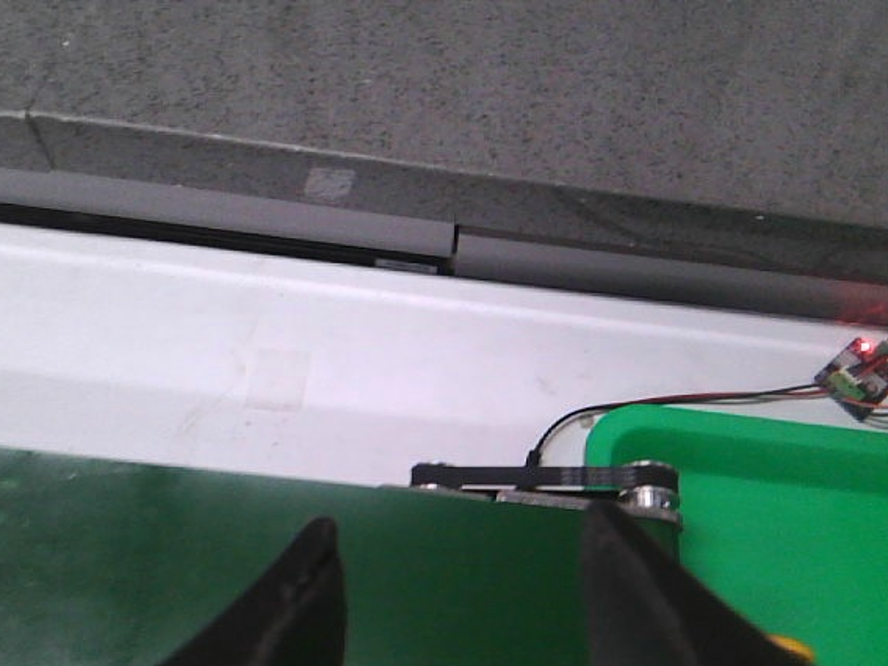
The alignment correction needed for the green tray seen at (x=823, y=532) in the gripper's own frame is 18.4 cm right and 15.2 cm down.
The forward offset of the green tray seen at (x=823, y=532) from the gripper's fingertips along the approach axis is 24.5 cm.
